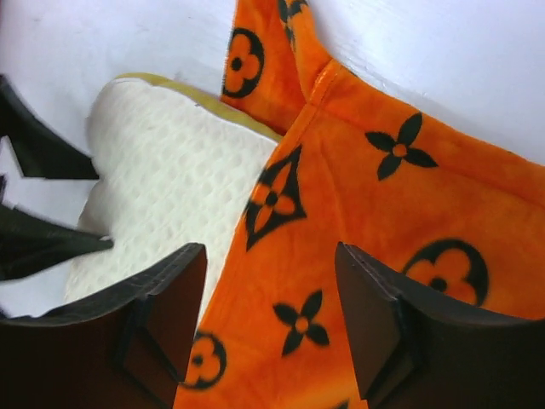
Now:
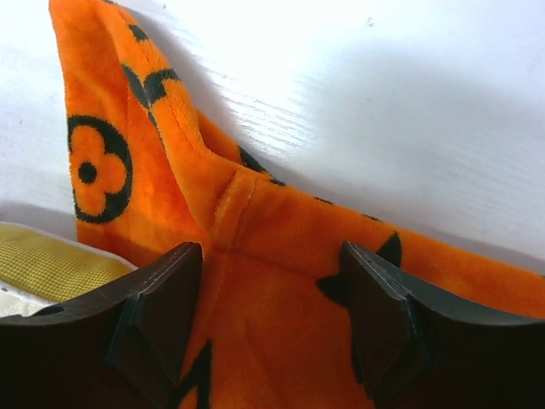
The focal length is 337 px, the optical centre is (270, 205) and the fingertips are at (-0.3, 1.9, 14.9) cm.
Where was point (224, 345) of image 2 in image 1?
[308, 149]
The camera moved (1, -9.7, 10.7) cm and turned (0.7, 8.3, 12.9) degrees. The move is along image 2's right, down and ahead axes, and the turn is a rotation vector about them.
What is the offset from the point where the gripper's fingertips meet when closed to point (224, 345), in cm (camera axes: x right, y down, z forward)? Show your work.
Same point in image 1: (308, 149)
Lens distortion: small
Without the rotation = (308, 149) rotated by (-0.7, -8.3, -12.9) degrees = (246, 152)
Parallax in y = 152 − 345 = -193 px
Pixels from centre = 152 − 205 = -53 px
Depth = (focal length × move down − pixels from centre × move ahead) ÷ parallax = (337 × (-9.7) − (-53) × 10.7) ÷ (-193) = (-3268.9 − (-567.1)) ÷ (-193) = -2701.8 ÷ (-193) = 14.0 cm
Right of the camera = (x − centre x) × depth ÷ focal length = (224 − 270) × 14.0 ÷ 337 = -1.9 cm
Down from the camera = (y − centre y) × depth ÷ focal length = (345 − 205) × 14.0 ÷ 337 = 5.8 cm
From the fingertips = (right, down, depth) − fingertips = (-1.9, 5.8, 14.0) − (-0.3, 1.9, 14.9) = (-1.6, 3.9, -0.9) cm
Between the fingers? no
